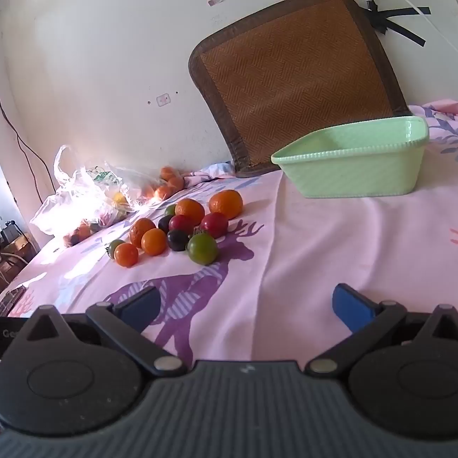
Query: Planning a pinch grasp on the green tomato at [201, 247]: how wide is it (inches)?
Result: 1.1 in
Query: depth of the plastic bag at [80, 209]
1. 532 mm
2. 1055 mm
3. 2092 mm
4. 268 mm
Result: 1
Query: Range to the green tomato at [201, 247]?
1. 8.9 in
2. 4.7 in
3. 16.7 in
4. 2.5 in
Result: 1
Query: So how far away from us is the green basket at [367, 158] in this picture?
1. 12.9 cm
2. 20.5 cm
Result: 2
